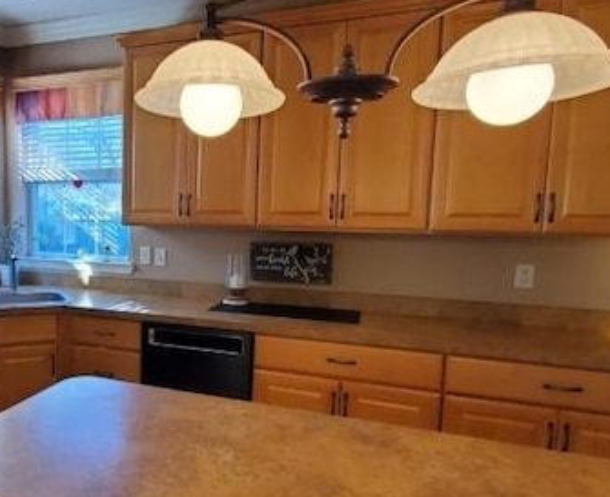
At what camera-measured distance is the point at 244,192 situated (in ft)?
9.32

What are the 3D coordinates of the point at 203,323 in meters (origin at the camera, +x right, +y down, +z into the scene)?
(-0.53, 0.38, 2.58)

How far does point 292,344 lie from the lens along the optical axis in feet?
8.24

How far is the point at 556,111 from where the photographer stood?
2518mm

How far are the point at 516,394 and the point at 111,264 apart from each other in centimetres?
246

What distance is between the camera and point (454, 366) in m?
2.37

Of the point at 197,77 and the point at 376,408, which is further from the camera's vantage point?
the point at 376,408

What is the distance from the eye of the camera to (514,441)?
92.7 inches

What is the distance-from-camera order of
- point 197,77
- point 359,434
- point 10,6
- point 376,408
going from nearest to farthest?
point 197,77 < point 359,434 < point 376,408 < point 10,6

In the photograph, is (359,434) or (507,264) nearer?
(359,434)

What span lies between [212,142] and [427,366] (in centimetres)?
158

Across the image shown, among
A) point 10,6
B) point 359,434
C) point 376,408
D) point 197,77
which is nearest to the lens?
point 197,77

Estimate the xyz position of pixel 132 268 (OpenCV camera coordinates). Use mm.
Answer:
(-1161, 135, 3349)

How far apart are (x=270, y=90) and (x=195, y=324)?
162 cm

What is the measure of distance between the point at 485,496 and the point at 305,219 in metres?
1.84

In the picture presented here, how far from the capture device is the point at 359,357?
2458 mm

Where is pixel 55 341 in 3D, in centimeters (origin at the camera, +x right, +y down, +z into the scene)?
(-141, 53, 277)

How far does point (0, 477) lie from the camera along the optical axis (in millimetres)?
943

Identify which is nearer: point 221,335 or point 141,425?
point 141,425

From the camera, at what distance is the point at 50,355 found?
2.76 m

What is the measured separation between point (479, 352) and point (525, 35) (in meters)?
1.60

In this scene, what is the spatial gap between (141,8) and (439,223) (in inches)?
85.8

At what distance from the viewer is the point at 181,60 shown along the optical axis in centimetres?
112
